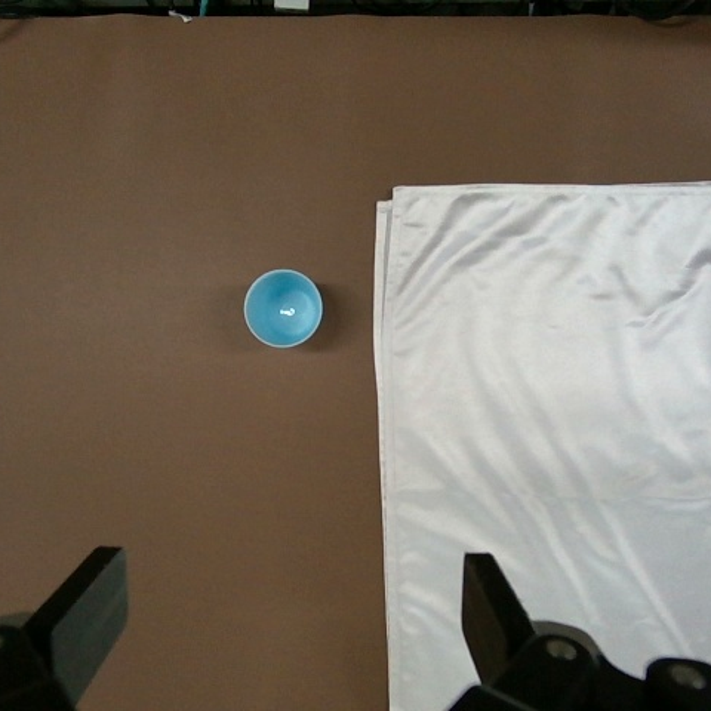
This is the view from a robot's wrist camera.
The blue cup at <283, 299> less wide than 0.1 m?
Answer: Yes.
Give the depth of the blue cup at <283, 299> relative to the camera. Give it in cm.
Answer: The range from the camera to the blue cup at <283, 299> is 60.7 cm.
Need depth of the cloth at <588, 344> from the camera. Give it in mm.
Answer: The range from the camera to the cloth at <588, 344> is 633 mm.
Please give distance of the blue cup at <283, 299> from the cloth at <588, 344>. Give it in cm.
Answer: The direct distance between the blue cup at <283, 299> and the cloth at <588, 344> works out to 33.9 cm.
